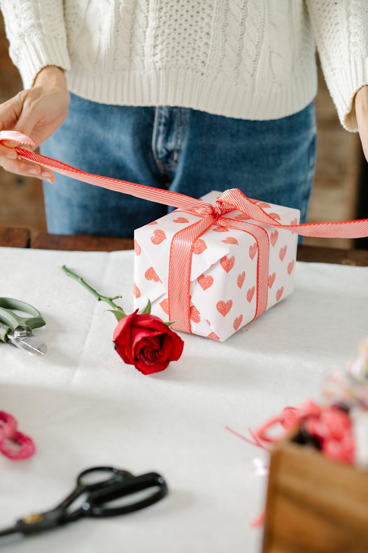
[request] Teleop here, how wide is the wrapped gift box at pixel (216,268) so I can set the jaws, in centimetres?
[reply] Around 16.2 centimetres, I'd say.
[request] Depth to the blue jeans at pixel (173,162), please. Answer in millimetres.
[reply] Its depth is about 1261 millimetres.
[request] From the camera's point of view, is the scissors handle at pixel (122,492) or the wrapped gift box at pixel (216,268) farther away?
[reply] That's the wrapped gift box.
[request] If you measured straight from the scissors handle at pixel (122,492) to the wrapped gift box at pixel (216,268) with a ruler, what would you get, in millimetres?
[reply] I get 289 millimetres.
